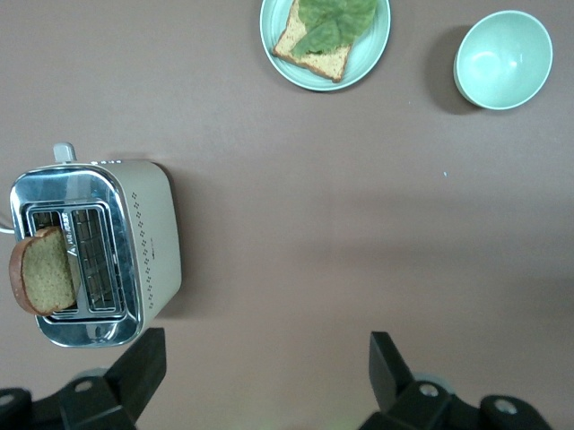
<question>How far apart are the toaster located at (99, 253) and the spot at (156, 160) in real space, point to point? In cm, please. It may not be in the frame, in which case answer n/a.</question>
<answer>20.2</answer>
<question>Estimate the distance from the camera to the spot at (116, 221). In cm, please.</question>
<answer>44.2</answer>
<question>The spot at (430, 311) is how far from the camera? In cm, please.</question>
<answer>63.5</answer>
